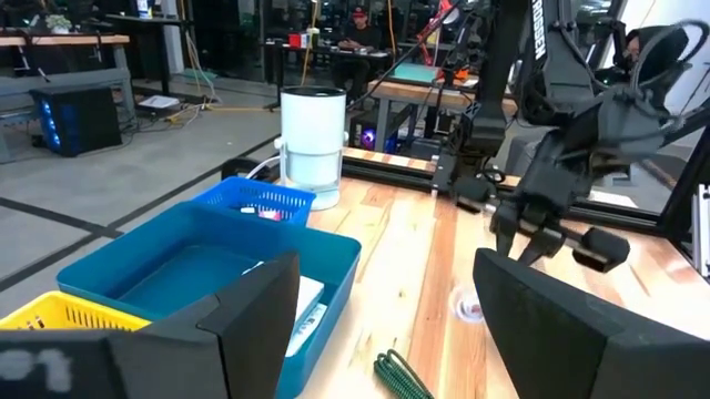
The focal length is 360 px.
the yellow basket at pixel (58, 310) forward separation from the gripper tips along the gripper's pointing direction: 16.8 centimeters
left/right shift for the yellow basket: left: 27.7 centimeters
